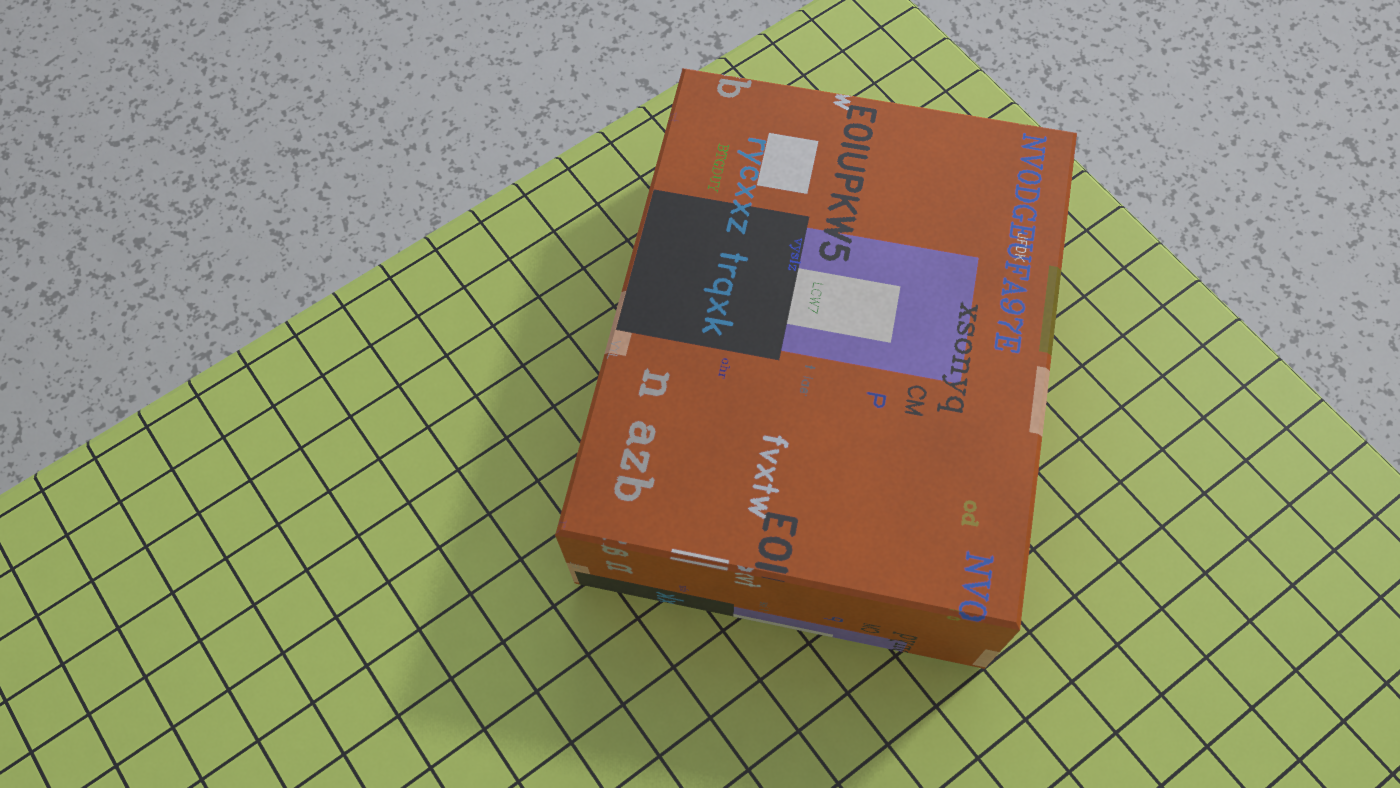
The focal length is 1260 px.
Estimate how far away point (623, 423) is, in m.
0.186
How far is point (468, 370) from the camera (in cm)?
22.1
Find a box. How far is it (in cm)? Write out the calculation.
Pixel: (829, 370)
Endpoints: (780, 625), (868, 99)
Size in pixels = sqrt((868 - 780)**2 + (625 - 99)**2) = 533 px
Real size ~ 8.7 cm
Depth = focal length * real size / size in pixels = 1260 * 8.7 / 533 = 20.6 cm
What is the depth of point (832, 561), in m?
0.177
